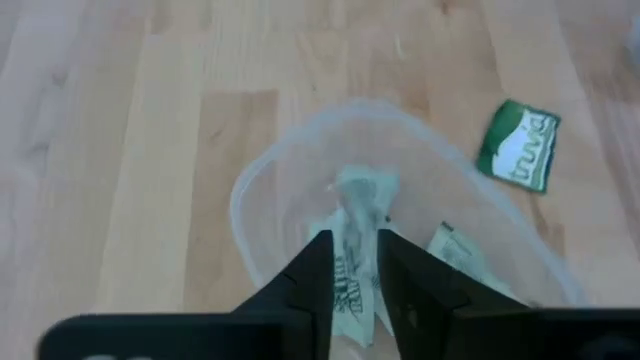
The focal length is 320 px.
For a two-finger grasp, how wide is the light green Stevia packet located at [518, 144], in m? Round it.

roughly 0.04 m

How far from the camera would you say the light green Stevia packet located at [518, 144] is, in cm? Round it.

18 cm or so.

